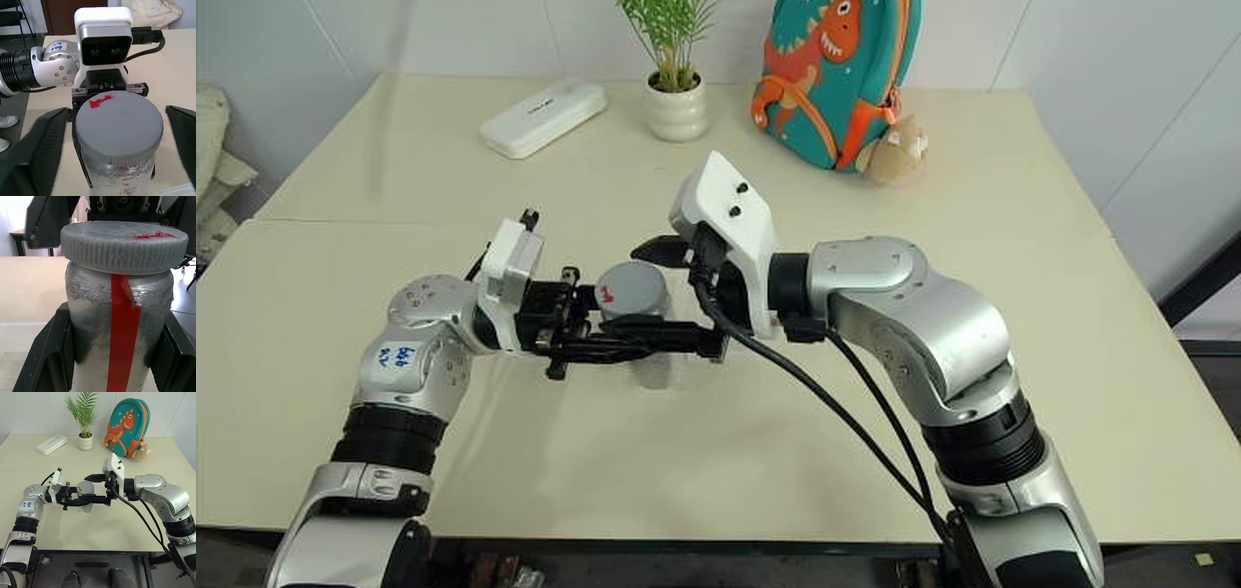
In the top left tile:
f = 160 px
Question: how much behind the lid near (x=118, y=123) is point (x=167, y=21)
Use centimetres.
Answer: It's 97.2 cm farther away.

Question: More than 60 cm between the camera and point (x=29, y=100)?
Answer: no

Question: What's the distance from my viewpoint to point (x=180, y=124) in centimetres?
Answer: The camera is 8.4 cm from point (x=180, y=124).

